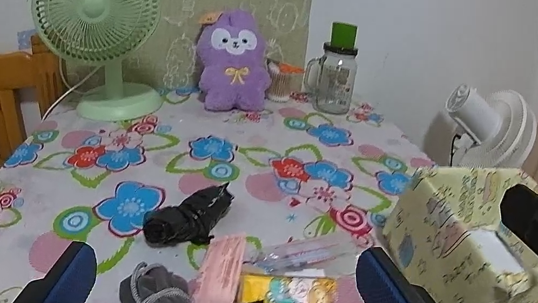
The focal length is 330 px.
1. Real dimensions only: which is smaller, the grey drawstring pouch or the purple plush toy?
the grey drawstring pouch
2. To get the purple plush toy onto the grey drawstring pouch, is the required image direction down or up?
down
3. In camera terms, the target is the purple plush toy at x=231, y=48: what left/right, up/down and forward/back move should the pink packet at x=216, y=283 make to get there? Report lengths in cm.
2.1 cm right, 31.1 cm up and 36.3 cm forward
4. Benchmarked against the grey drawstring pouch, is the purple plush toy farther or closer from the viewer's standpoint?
farther
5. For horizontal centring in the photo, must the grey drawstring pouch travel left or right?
right
